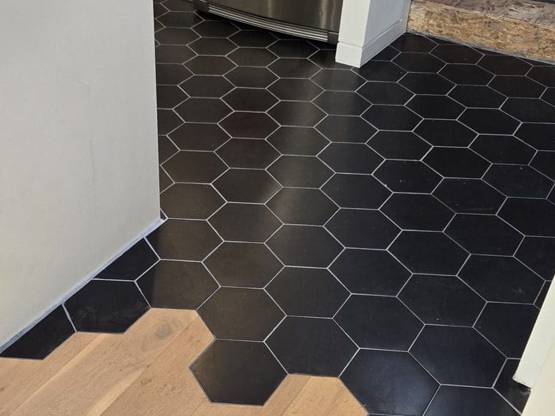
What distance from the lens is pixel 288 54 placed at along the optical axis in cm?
356

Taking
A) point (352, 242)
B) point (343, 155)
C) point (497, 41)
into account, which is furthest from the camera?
point (497, 41)

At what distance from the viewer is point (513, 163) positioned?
288cm

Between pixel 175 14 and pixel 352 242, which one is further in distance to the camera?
pixel 175 14

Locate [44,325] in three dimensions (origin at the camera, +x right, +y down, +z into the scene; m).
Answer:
(-0.64, 0.32, 2.00)

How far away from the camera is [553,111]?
3.23m

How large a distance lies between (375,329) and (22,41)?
118 centimetres

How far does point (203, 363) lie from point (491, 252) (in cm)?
103

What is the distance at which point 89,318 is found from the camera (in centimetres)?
203

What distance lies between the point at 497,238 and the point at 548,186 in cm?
41

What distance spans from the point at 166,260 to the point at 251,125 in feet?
2.94

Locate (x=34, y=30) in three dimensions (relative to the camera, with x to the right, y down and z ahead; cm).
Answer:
(-55, -40, 169)

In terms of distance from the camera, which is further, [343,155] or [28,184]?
[343,155]

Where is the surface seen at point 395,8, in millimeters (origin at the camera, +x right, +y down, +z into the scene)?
(536, -917, 3598)

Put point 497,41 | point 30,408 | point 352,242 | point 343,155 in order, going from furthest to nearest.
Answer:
1. point 497,41
2. point 343,155
3. point 352,242
4. point 30,408

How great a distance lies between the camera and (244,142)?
2880mm

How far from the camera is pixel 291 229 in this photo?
2452 mm

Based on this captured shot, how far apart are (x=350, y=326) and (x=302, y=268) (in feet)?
0.92

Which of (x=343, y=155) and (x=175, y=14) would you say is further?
(x=175, y=14)

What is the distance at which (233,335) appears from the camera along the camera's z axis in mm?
2019

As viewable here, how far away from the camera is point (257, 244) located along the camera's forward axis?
2.37m

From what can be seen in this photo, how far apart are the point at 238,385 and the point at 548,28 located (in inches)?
96.9

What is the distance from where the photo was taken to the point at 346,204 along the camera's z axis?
2591mm
